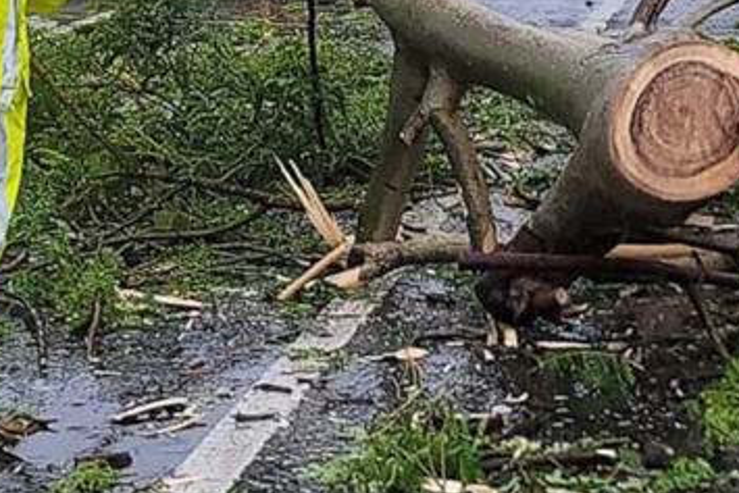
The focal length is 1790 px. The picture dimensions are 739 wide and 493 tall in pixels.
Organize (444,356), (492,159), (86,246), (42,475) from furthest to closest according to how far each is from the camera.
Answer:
1. (492,159)
2. (86,246)
3. (444,356)
4. (42,475)

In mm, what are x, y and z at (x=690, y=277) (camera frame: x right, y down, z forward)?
(864, 82, 4886)

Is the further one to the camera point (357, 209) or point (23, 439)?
point (357, 209)

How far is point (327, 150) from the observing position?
691 centimetres

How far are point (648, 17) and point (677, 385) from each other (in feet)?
3.46

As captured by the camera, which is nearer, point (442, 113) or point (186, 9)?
point (442, 113)

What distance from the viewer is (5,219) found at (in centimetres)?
402

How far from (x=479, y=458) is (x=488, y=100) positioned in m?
4.32

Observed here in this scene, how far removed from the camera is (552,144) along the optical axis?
7.70 meters

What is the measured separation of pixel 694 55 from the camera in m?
4.35

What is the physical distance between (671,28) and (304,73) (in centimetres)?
245

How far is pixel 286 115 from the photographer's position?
6.89 m

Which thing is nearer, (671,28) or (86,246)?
(671,28)

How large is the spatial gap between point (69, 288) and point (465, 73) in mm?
1371

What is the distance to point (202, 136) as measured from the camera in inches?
268

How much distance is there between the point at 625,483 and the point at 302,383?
1.10 meters

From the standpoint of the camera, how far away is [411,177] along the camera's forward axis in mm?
5830

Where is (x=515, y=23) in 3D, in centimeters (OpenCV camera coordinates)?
(43, -65, 524)

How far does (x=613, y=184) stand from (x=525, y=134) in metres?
3.36

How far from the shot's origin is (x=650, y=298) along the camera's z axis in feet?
17.8

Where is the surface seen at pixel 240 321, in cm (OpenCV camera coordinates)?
(-39, 23, 548)

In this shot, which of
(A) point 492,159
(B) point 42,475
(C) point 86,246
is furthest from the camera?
(A) point 492,159

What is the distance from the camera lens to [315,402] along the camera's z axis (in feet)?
15.3
